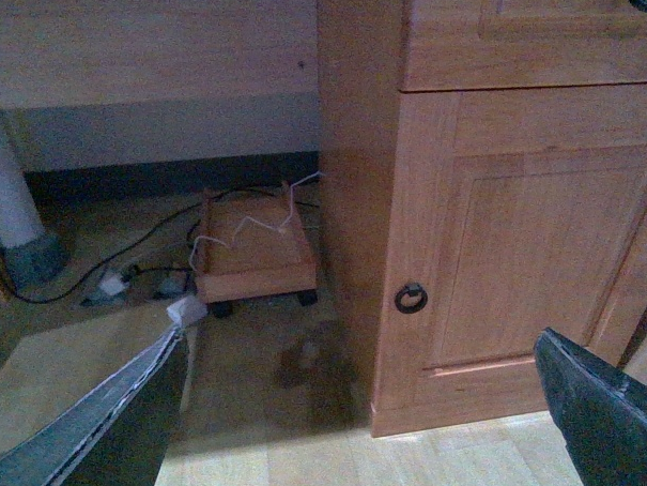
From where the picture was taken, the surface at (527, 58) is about 399 millimeters away.
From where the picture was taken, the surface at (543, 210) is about 489 millimeters away.
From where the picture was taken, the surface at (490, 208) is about 474 millimeters away.
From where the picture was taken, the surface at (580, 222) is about 505 millimeters away.
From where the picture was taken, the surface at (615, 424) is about 76 millimeters away.
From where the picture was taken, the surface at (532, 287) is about 546 millimeters away.
